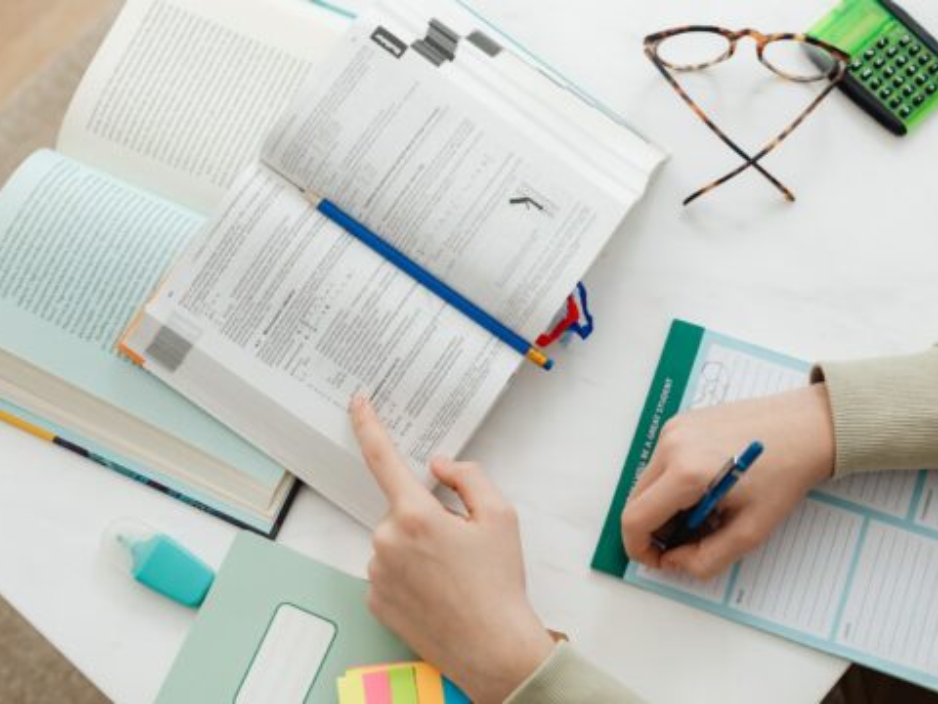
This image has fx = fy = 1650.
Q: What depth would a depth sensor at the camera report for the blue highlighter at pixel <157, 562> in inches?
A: ~44 inches
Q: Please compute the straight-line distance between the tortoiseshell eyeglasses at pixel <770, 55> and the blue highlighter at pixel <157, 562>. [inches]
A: ~22 inches
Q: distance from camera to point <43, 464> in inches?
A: ~45 inches
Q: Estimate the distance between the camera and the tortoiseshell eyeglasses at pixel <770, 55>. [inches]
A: ~47 inches
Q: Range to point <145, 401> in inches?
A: ~45 inches
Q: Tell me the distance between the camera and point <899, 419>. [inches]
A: ~43 inches
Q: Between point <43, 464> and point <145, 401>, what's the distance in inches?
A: ~3 inches
